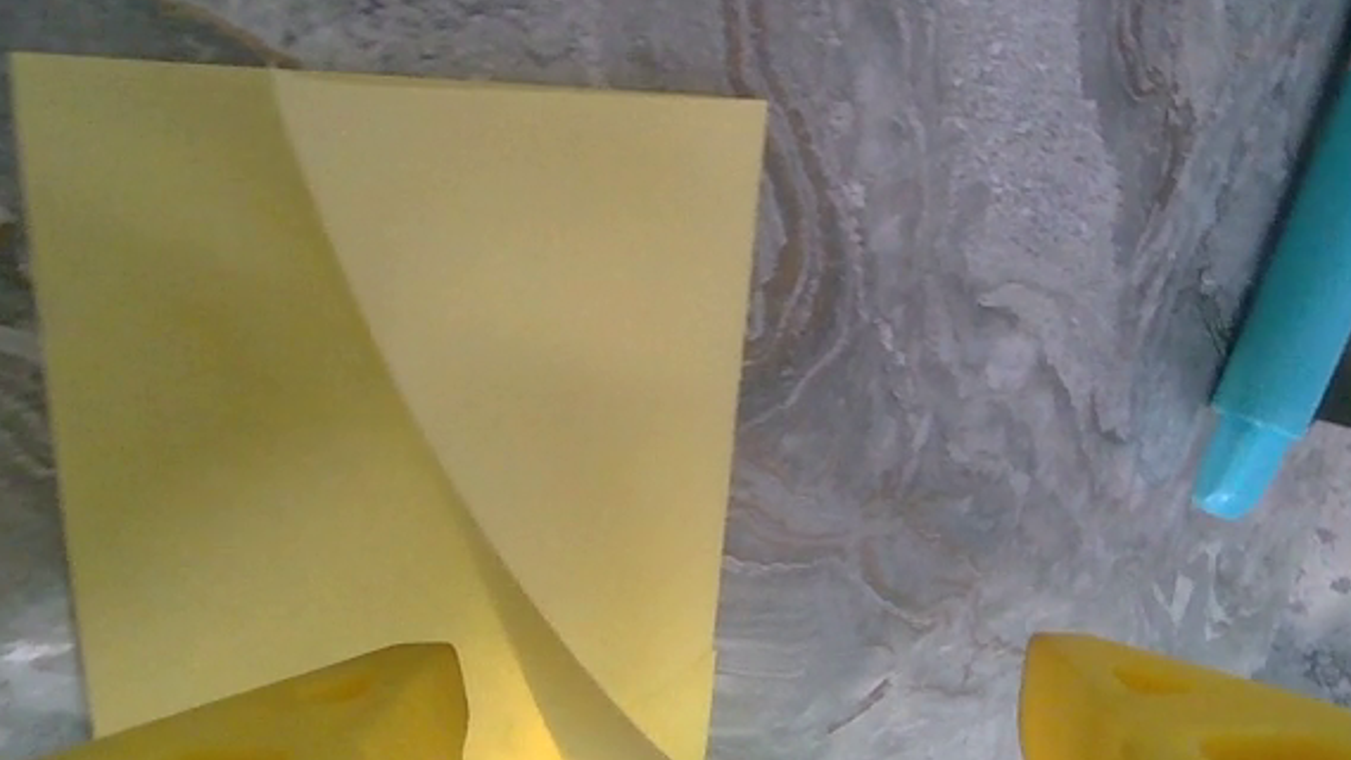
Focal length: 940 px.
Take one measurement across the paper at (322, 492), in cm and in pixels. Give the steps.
Physical size ≈ 9.8 cm
Endpoints: (64, 523), (731, 445)
Size in the image = √((731 − 64)² + (523 − 445)²) = 672 px
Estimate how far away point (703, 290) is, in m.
0.151
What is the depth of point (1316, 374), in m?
0.324
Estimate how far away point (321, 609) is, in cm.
11.9
